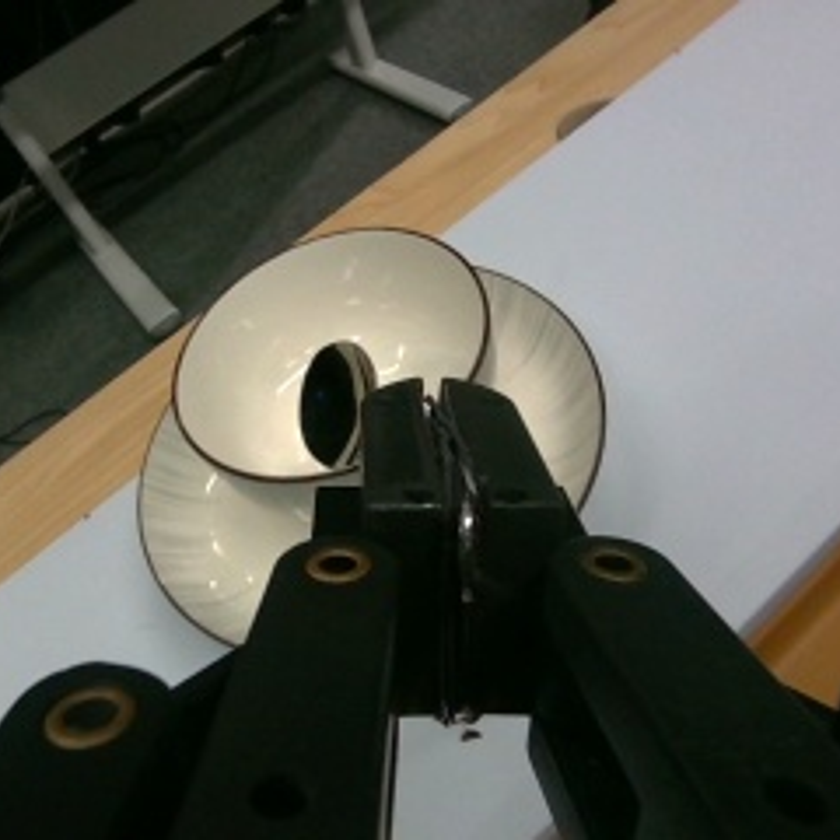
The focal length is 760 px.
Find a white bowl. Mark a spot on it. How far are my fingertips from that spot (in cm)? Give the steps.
Where the fingertips would meet: at (425, 470), depth ≈ 11.4 cm
White bowl: at (379, 288), depth ≈ 29.2 cm
Forward = object depth − fingertip depth = 29.2 − 11.4 = 17.8 cm
Right of the fingertips ≈ -0.2 cm
Down from the fingertips ≈ -5.8 cm
Distance = √(forward² + right² + down²) = √(17.8² + (-0.2)² + (-5.8)²) = 18.7 cm
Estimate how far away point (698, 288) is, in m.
0.32
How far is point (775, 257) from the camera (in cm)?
31.3
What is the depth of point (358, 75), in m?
1.76
